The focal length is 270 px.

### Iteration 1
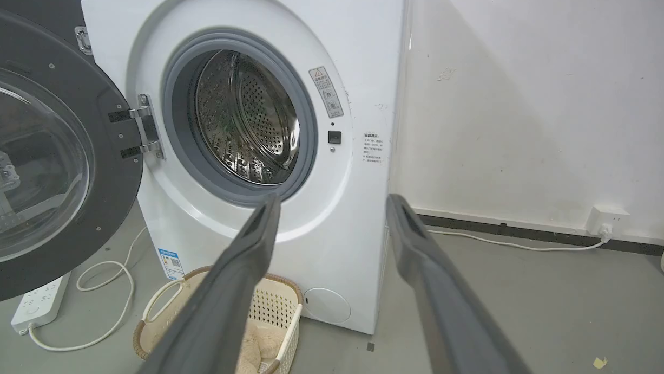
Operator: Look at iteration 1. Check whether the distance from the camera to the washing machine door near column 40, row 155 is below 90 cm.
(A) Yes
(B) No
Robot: (A) Yes
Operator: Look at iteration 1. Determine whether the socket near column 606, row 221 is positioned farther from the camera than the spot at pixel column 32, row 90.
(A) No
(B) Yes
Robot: (B) Yes

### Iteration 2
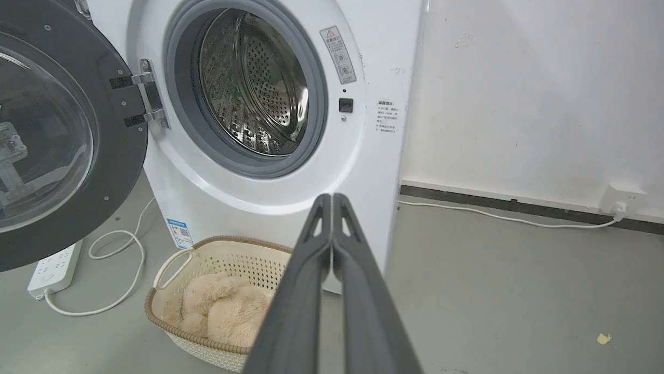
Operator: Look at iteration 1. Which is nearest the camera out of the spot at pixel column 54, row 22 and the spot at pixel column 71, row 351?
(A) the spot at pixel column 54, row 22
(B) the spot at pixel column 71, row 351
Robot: (B) the spot at pixel column 71, row 351
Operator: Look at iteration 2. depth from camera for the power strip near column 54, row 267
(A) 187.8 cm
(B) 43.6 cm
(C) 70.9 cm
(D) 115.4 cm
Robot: (C) 70.9 cm
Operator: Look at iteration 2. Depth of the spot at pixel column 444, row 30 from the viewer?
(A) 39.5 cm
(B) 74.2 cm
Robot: (B) 74.2 cm
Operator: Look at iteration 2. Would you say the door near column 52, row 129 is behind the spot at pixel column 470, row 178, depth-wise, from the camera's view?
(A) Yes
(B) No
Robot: (B) No
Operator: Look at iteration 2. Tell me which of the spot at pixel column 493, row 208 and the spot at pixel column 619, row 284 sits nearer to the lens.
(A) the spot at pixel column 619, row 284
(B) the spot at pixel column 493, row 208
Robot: (A) the spot at pixel column 619, row 284
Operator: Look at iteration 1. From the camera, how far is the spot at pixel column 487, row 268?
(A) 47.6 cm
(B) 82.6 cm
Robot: (B) 82.6 cm
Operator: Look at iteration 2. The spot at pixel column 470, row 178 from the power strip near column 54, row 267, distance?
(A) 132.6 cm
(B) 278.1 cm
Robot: (A) 132.6 cm
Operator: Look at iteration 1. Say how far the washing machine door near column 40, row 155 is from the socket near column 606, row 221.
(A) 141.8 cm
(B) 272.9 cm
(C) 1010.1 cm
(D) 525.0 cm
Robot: (A) 141.8 cm
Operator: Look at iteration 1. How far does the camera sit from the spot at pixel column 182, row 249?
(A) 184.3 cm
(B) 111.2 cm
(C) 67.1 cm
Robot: (C) 67.1 cm
